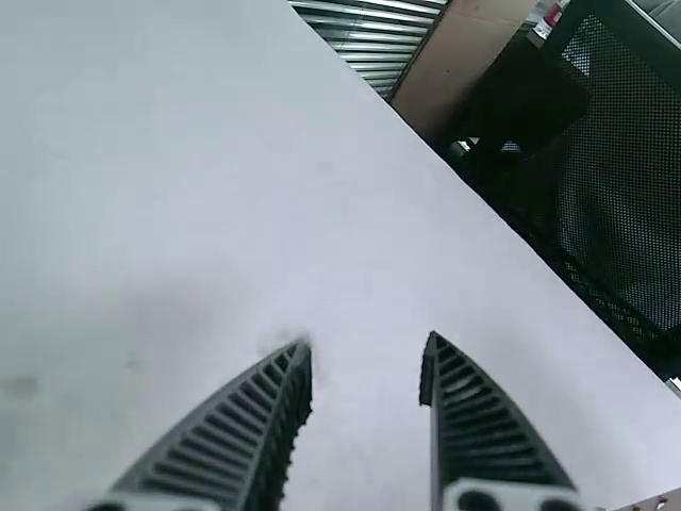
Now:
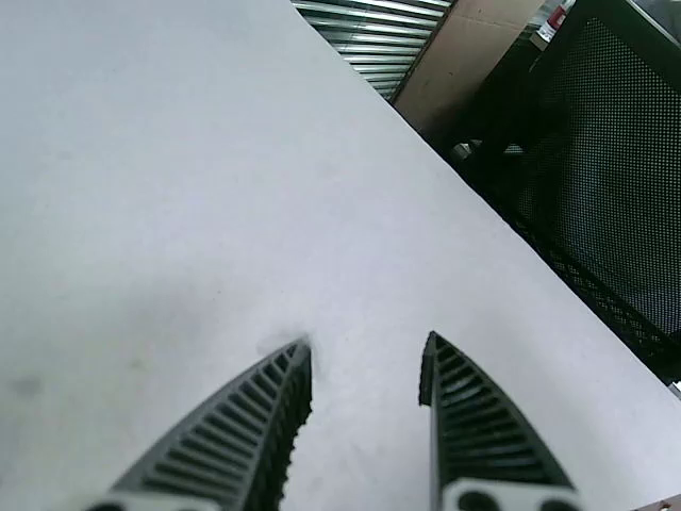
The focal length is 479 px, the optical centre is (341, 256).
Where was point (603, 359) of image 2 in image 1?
[602, 357]
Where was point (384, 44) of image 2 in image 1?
[381, 42]
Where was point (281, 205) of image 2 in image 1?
[279, 204]
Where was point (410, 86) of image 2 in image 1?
[406, 84]
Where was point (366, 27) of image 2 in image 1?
[363, 24]
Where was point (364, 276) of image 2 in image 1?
[363, 274]
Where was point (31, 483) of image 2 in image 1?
[28, 486]
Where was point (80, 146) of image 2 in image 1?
[76, 144]
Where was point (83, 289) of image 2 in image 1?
[80, 288]
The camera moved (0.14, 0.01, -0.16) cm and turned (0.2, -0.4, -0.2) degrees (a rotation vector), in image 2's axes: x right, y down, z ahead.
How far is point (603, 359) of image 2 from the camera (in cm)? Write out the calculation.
Match in image 1: (602, 357)
Lens distortion: small
Without the rotation = (602, 357) rotated by (-0.2, 0.4, 0.2) degrees = (606, 360)
Disparity in x = 606 - 603 = 3 px, too small to triangulate
Depth ≈ 38.4 cm
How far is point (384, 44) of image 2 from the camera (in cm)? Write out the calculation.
Match in image 1: (381, 42)
Lens distortion: small
Without the rotation = (381, 42) rotated by (-0.2, 0.4, 0.2) degrees = (385, 44)
Disparity in x = 385 - 384 = 1 px, too small to triangulate
Depth ≈ 86.7 cm
